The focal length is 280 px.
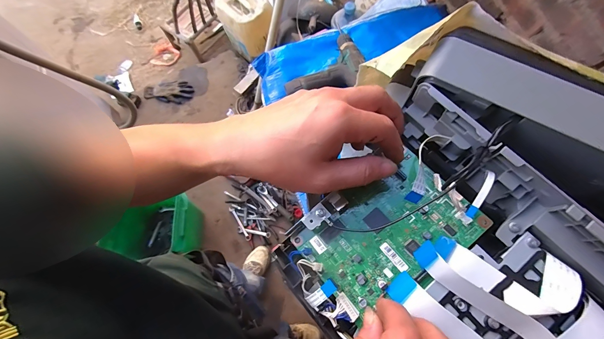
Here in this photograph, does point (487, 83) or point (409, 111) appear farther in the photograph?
point (409, 111)

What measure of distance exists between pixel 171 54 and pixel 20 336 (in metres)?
2.02

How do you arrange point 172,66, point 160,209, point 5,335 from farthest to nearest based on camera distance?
point 172,66 > point 160,209 > point 5,335

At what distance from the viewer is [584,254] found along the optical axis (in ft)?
0.68

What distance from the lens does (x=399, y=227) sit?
0.784 feet

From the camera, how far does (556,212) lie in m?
0.21

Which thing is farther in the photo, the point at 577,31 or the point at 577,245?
the point at 577,31

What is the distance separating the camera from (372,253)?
0.24 metres

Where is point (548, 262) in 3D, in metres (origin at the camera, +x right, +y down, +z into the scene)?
(0.184, 0.070, 0.211)

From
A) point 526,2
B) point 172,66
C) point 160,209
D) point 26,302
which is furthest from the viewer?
point 172,66

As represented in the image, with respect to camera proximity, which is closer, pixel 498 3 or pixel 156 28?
pixel 498 3

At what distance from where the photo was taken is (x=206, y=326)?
341 mm

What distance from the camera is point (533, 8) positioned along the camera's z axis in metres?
0.69

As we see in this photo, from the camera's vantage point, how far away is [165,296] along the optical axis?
313 mm

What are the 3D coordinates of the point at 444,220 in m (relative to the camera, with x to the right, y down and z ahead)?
(0.119, 0.043, 0.235)

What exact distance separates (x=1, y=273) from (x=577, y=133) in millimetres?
440

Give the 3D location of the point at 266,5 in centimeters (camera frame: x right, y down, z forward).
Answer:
(-16.5, -76.9, 132.1)

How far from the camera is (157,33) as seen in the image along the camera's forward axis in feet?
6.63

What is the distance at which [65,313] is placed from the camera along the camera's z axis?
0.708 ft

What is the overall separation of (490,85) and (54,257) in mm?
380

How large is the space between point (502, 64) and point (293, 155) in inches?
7.44

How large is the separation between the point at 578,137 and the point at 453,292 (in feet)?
0.48

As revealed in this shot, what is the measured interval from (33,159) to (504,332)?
1.370 feet
